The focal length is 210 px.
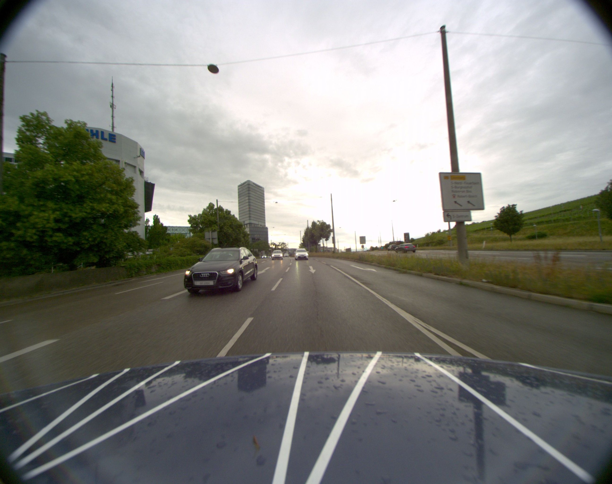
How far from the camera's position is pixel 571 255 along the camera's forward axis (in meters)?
16.0

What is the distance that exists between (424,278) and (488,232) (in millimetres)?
82078

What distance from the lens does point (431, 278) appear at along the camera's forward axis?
9.35 metres

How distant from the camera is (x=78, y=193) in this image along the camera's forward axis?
37.4 feet

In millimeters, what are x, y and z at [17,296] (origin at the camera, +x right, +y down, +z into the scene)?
(-11648, 2080, 8636)

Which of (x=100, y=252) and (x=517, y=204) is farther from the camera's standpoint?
(x=517, y=204)

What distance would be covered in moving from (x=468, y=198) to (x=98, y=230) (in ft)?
61.7

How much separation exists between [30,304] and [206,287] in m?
7.92

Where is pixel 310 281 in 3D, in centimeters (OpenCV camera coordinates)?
(16, 178, 1046)

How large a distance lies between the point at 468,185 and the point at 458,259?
4.72 metres

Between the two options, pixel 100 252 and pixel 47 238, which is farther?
pixel 100 252

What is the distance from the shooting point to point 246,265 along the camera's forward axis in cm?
882

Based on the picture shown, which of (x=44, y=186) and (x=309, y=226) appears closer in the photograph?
(x=44, y=186)

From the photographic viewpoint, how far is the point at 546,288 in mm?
5512

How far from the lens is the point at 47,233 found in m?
9.63

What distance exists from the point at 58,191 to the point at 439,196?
18.8 m

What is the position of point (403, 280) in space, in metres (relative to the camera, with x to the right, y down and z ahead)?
(4.42, 1.65, 9.91)

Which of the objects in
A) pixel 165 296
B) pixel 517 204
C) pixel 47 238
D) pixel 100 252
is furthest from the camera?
pixel 517 204

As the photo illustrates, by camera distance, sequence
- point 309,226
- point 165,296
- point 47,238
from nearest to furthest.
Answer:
point 165,296 < point 47,238 < point 309,226

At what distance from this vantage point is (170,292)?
873 centimetres

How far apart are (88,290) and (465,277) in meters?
17.3

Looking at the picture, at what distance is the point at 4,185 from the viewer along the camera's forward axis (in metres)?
10.4

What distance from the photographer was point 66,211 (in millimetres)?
10590
